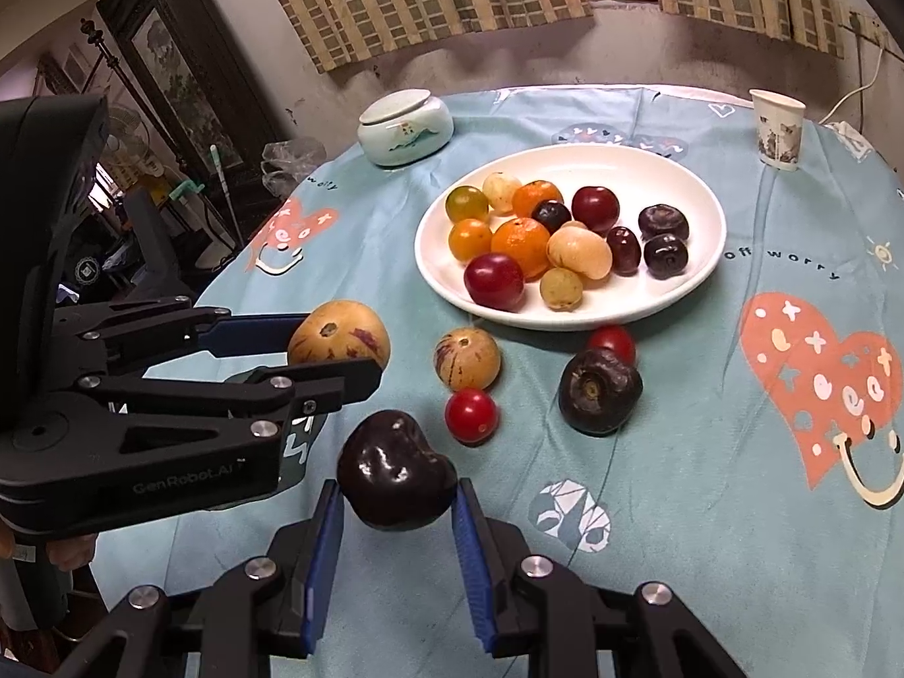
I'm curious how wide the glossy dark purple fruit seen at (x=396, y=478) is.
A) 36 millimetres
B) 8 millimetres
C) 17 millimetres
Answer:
A)
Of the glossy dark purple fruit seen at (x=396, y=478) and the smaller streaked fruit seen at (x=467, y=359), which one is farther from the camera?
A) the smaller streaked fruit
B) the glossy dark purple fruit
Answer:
A)
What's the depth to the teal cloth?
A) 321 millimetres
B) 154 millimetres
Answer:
B)
